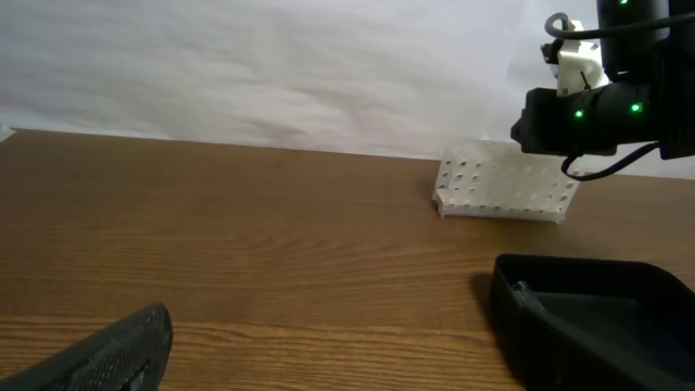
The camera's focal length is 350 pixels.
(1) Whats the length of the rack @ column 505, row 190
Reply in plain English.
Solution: The physical length of the rack @ column 505, row 190 comes to roughly 0.187 meters.
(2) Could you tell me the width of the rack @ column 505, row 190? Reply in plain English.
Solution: The width of the rack @ column 505, row 190 is 0.103 meters.
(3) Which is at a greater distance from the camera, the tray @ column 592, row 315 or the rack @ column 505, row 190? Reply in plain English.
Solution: From the camera's viewpoint, the farther of the tray @ column 592, row 315 and the rack @ column 505, row 190 is the rack.
